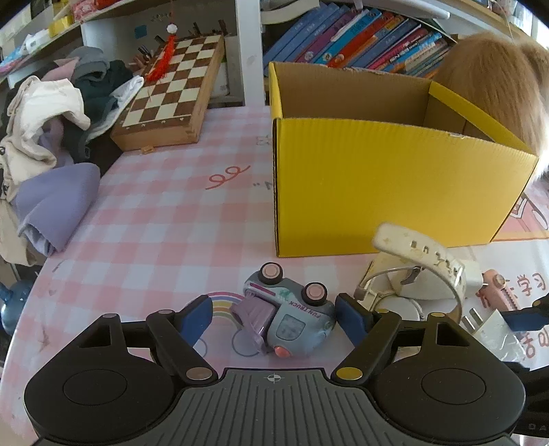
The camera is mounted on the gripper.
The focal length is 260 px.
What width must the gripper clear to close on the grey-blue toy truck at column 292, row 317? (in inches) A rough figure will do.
approximately 2 in

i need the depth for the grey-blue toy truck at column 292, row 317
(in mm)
approximately 134 mm

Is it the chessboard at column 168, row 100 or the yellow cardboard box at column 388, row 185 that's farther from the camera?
the chessboard

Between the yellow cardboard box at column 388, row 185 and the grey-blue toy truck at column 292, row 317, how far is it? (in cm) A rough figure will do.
approximately 10 cm

